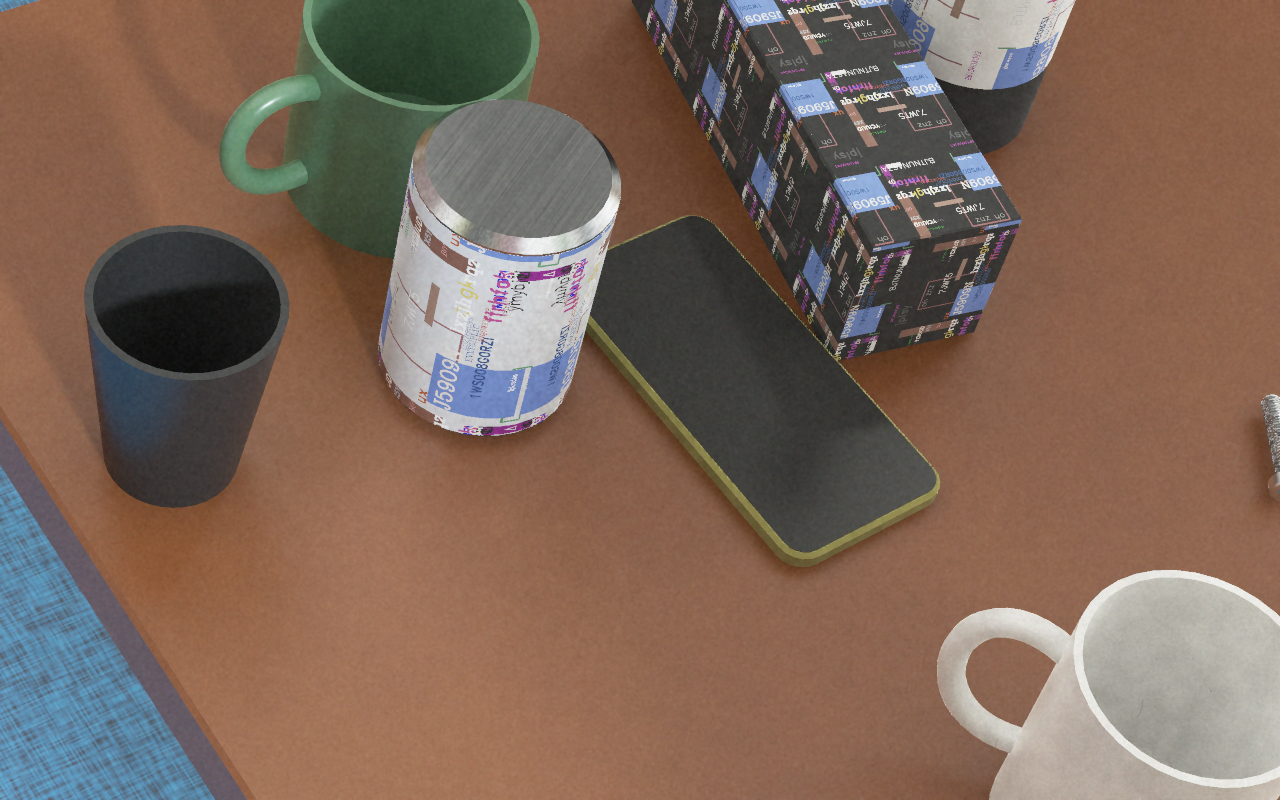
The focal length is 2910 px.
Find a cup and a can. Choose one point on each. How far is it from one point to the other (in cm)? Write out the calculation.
Cup: pixel (183, 328), depth ~ 103.1 cm
Can: pixel (496, 266), depth ~ 100.0 cm
Gap across the image ~ 11.4 cm
Depth gap = 103.1 - 100.0 = 3.1 cm
Distance = sqrt(gap across the image**2 + depth gap**2) = sqrt(11.4**2 + 3.1**2) = 11.8 cm
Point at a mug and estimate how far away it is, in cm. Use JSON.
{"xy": [1150, 682], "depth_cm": 101.4}
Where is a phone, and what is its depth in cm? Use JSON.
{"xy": [754, 393], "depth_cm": 110.5}
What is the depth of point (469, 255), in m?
0.999
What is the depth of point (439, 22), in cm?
114.4
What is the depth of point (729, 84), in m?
1.168
